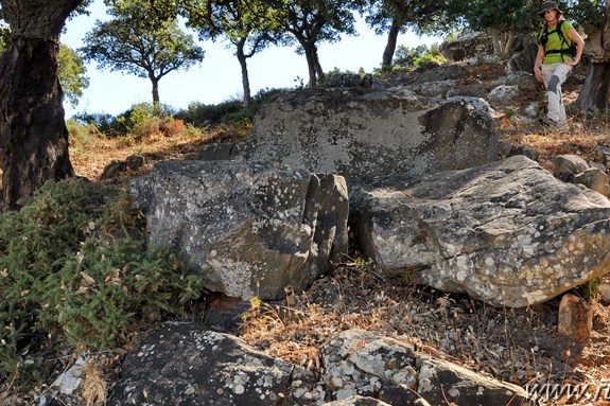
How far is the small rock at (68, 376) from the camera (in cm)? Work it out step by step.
Edges: (85, 360), (56, 391)
Physical span ≈ 33.0 cm
Span in the image = √((85 - 56)² + (391 - 360)²) = 42 px
Focal length ≈ 560 px
Depth = focal length · physical span / span in the image = 560 · 33.0 / 42 = 440.0 cm
